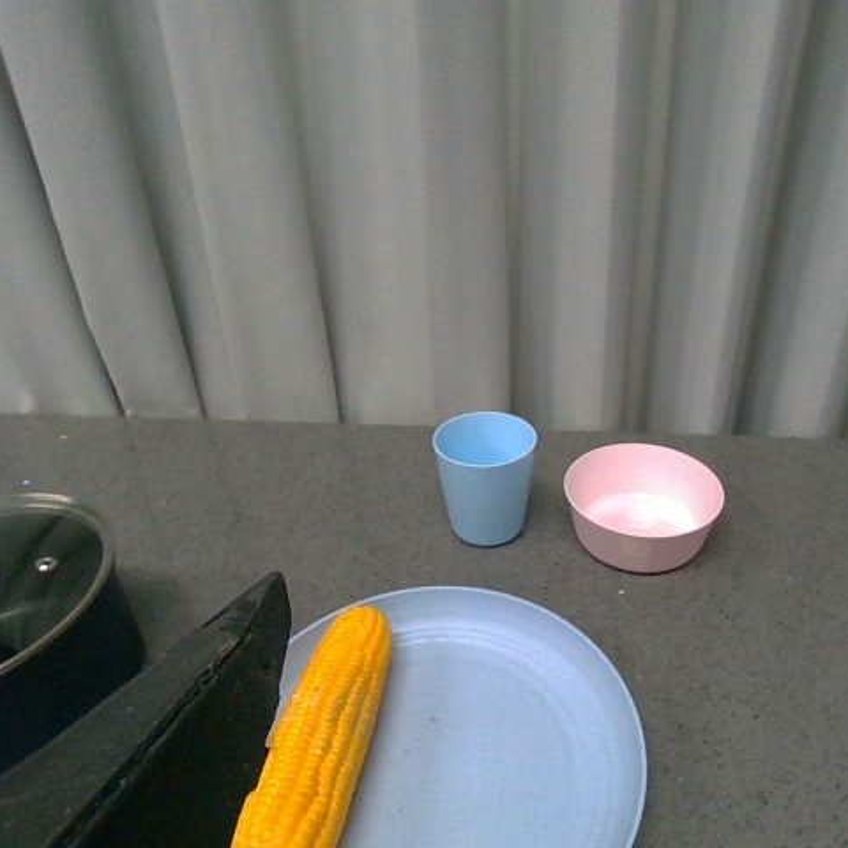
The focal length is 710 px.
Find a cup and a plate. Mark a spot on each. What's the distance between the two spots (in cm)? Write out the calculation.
Cup: at (483, 474), depth: about 49.4 cm
Plate: at (488, 725), depth: about 39.7 cm
Difference across the image: about 13.6 cm
Depth difference = 49.4 - 39.7 = 9.7 cm
Distance = sqrt(difference across the image^2 + depth difference^2) = sqrt(13.6^2 + 9.7^2) = 16.7 cm
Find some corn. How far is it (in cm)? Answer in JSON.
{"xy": [320, 725], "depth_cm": 34.5}
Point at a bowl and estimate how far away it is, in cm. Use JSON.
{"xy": [643, 504], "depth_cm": 57.6}
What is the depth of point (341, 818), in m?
0.32
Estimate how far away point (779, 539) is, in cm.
54.6
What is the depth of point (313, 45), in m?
0.55
